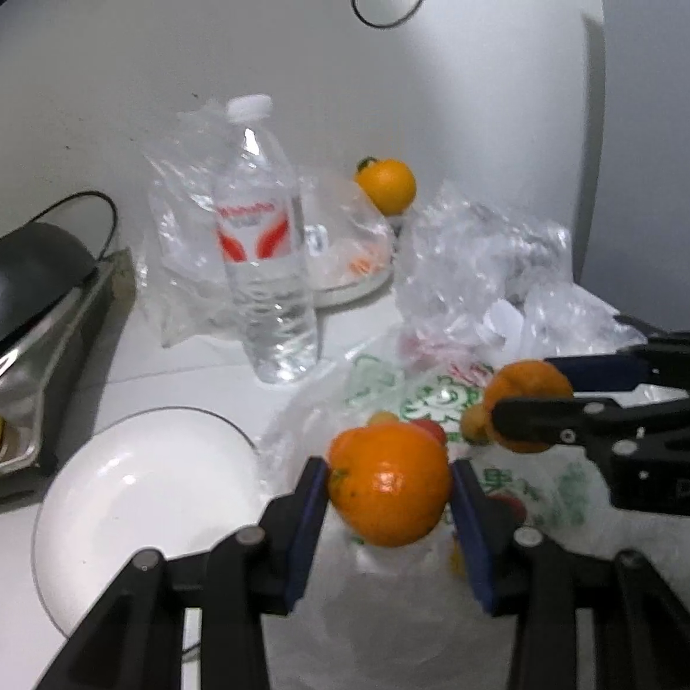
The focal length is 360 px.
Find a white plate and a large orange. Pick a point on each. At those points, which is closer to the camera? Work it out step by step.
White plate: pixel (168, 480), depth ≈ 20.3 cm
Large orange: pixel (389, 475), depth ≈ 10.3 cm
Comparison: 10.3 < 20.3
Closer to the camera: large orange
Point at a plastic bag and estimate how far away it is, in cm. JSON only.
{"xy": [464, 255], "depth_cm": 26.5}
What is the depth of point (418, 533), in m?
0.105
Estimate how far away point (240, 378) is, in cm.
30.2
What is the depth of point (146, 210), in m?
0.432
